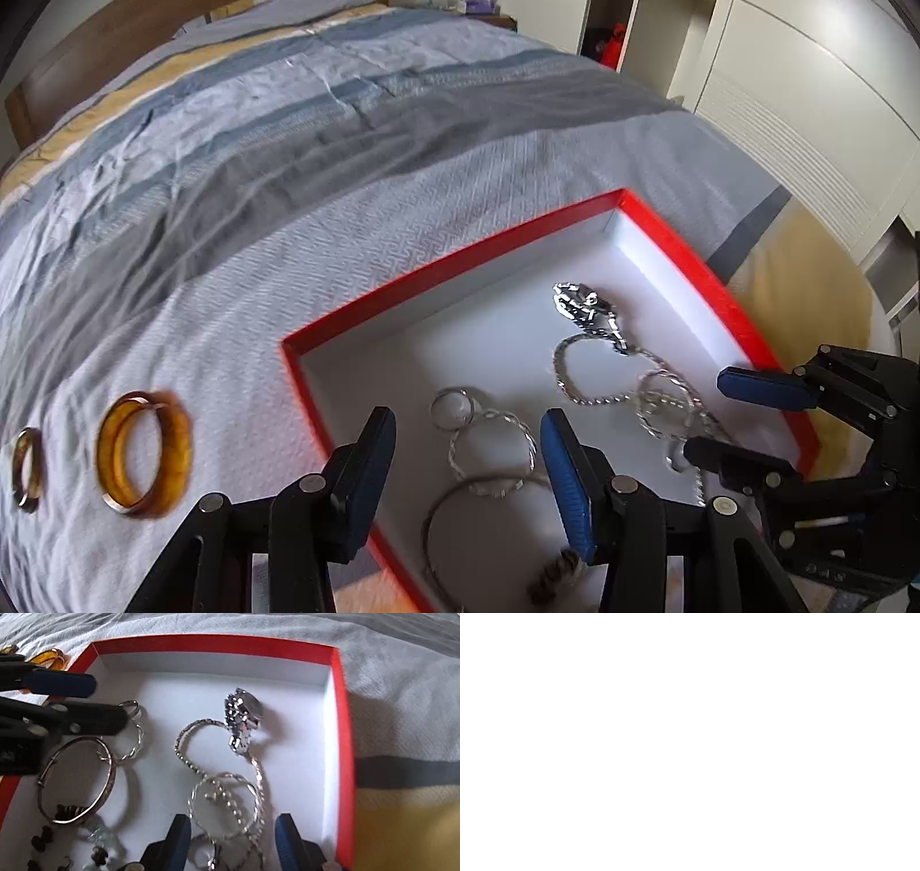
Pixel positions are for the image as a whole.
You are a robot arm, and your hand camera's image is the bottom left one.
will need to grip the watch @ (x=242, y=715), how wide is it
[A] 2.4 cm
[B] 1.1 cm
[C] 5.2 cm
A
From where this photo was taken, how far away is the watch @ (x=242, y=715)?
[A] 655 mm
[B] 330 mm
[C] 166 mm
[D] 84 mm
C
